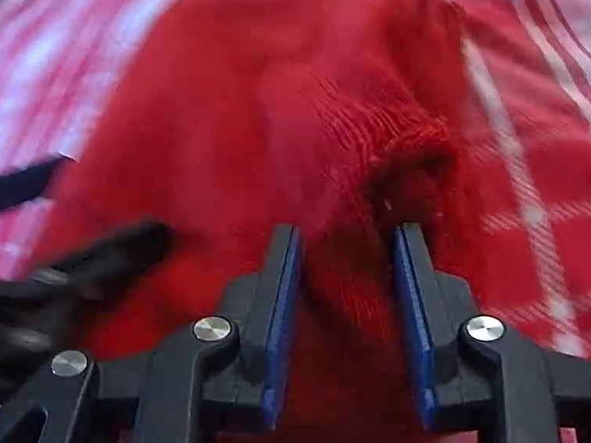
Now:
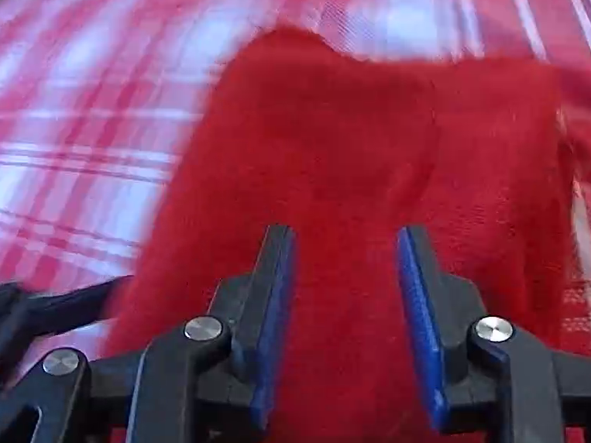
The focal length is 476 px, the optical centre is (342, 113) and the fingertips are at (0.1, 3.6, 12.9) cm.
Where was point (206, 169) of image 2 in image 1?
[138, 92]
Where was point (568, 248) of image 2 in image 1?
[465, 90]
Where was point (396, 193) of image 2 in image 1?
[296, 72]
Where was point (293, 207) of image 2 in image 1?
[210, 111]
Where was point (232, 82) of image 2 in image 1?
[165, 18]
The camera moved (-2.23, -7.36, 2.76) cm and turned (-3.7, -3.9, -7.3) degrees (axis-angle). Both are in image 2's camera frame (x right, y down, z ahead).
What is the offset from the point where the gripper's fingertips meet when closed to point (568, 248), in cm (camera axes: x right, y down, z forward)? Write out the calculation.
Match in image 1: (465, 90)
Lens distortion: too large to triangulate
Estimated depth ≈ 18.2 cm
Right of the camera ≈ 9.7 cm
Down from the camera ≈ 5.8 cm
Offset = (right, down, depth) − fingertips = (9.7, 5.8, 18.2) − (0.1, 3.6, 12.9) = (9.6, 2.2, 5.3) cm
Between the fingers? no
